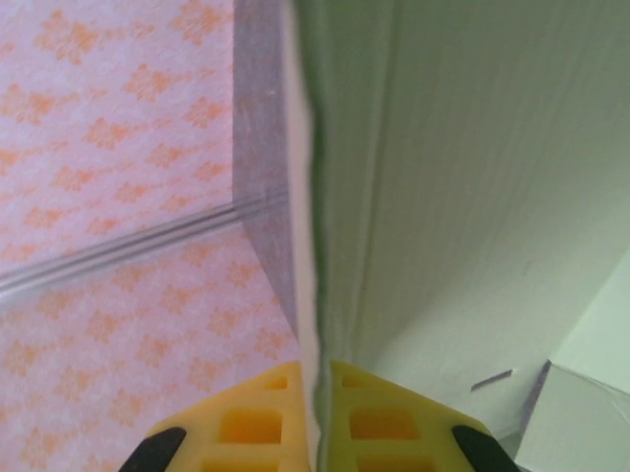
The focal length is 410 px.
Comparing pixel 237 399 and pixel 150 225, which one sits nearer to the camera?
pixel 237 399

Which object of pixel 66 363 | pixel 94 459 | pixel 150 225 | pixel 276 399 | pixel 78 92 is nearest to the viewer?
pixel 276 399

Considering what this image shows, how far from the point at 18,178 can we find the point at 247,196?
295 millimetres

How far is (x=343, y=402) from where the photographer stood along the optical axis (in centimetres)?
7.1

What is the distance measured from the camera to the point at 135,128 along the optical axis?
51.7cm

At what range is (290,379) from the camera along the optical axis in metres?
0.081

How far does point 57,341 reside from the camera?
0.671 m

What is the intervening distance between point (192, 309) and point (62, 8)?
50.6 centimetres

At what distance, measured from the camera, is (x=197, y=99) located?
1.701 feet

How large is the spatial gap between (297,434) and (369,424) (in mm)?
15

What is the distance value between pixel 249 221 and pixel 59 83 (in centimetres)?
34.2

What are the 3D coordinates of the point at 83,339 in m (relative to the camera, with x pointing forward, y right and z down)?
(0.679, -0.386, 0.173)

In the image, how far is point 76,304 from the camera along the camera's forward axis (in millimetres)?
701

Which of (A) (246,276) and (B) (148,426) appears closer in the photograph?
(B) (148,426)

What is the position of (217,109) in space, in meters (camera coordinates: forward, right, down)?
(0.549, -0.132, -0.172)

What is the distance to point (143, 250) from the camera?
74.6cm

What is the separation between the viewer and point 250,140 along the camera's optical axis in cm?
51.8

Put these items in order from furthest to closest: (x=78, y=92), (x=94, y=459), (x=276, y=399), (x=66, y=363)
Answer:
(x=66, y=363) → (x=94, y=459) → (x=78, y=92) → (x=276, y=399)

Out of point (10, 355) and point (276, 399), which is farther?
point (10, 355)

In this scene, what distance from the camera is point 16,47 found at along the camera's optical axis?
0.366 m

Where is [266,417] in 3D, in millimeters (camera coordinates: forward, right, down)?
(70, -8, 31)

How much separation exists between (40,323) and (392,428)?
776mm

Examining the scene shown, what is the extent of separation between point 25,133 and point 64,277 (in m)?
0.333
